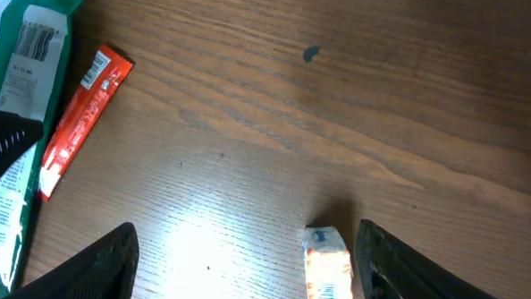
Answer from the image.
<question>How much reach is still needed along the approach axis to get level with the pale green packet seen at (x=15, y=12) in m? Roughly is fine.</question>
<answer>About 0.21 metres, forward only.</answer>
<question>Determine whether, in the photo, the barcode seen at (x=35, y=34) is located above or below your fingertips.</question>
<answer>In the photo, the barcode seen at (x=35, y=34) is above the fingertips.</answer>
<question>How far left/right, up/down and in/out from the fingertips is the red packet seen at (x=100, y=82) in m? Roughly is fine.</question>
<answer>0.13 metres to the left, 0.01 metres up and 0.18 metres forward in the hand's frame.</answer>
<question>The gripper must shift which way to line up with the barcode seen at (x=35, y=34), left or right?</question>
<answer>Left, judging by the image.</answer>
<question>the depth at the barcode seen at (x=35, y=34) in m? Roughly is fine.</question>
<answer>Estimated at 0.25 metres.</answer>
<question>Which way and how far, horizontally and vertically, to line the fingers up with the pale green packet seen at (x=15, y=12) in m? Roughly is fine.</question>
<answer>0.21 metres to the left and 0.07 metres up.</answer>
